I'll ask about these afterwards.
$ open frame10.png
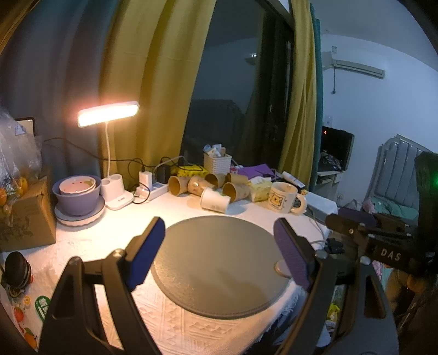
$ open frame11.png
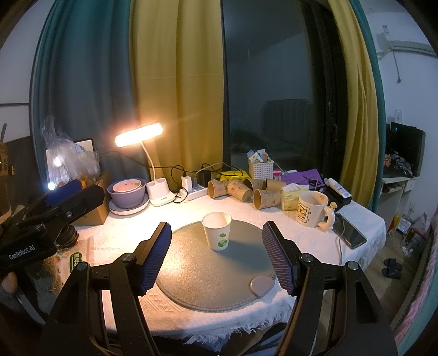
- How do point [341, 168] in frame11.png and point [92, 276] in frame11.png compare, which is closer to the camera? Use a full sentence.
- The nearer to the camera, of point [341, 168] in frame11.png and point [92, 276] in frame11.png, is point [92, 276] in frame11.png.
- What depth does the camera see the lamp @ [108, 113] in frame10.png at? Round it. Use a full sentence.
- Looking through the camera, the lamp @ [108, 113] in frame10.png is about 0.30m away.
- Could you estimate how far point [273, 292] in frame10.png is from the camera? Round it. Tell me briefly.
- The camera is separated from point [273, 292] in frame10.png by 0.25m.
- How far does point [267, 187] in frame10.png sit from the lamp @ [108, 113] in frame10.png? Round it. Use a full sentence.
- The 3D distance between the lamp @ [108, 113] in frame10.png and point [267, 187] in frame10.png comes to 0.57m.
